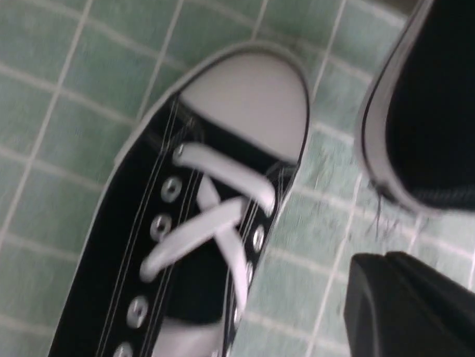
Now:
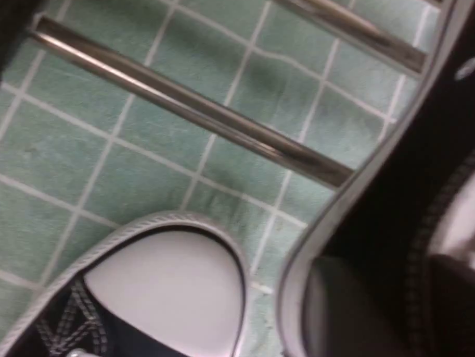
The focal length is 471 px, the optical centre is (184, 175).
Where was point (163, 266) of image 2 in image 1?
[243, 79]
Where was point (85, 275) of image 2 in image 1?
[180, 93]
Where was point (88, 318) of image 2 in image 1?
[186, 123]
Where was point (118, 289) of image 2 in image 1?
[208, 99]
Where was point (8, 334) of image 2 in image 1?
[116, 157]
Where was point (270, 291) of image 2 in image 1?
[326, 121]
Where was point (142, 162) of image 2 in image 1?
[211, 14]
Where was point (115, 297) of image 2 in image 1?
[207, 104]
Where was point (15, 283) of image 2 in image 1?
[117, 117]
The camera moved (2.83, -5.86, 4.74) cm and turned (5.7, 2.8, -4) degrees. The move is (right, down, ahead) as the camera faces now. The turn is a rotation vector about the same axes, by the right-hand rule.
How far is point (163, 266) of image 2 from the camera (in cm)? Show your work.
In image 1: (243, 79)
Lens distortion: small
With the camera's turn undone = (243, 79) rotated by (-5.7, -2.8, 4) degrees = (224, 131)
Disparity in y = 131 - 266 = -135 px
Pixels from centre = 131 - 175 = -44 px
Depth = (focal length * move down - pixels from centre * move ahead) / disparity = (471 * (-5.86) - (-44) * 4.74) / (-135) = (-2760.06 - (-208.56)) / (-135) = -2551.5 / (-135) = 18.9 cm
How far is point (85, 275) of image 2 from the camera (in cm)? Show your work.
In image 1: (180, 93)
Lens distortion: small
With the camera's turn undone = (180, 93) rotated by (-5.7, -2.8, 4) degrees = (161, 140)
Disparity in y = 140 - 275 = -135 px
Pixels from centre = 140 - 175 = -35 px
Depth = (focal length * move down - pixels from centre * move ahead) / disparity = (471 * (-5.86) - (-35) * 4.74) / (-135) = (-2760.06 - (-165.9)) / (-135) = -2594.16 / (-135) = 19.2 cm
